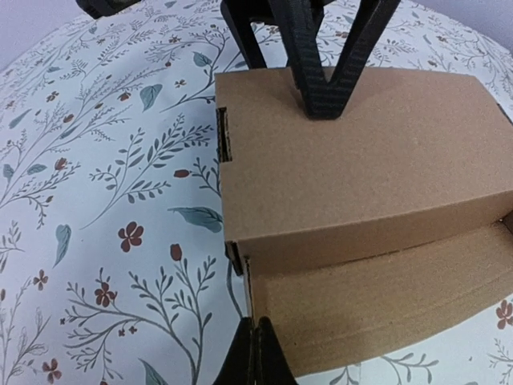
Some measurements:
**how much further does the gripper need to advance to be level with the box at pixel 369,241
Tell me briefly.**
Roughly 22 mm ahead of the tips.

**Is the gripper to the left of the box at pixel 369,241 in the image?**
Yes.

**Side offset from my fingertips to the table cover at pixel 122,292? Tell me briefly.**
Maybe 69 mm to the left.

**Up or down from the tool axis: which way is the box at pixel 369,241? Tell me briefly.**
It's up in the gripper's frame.

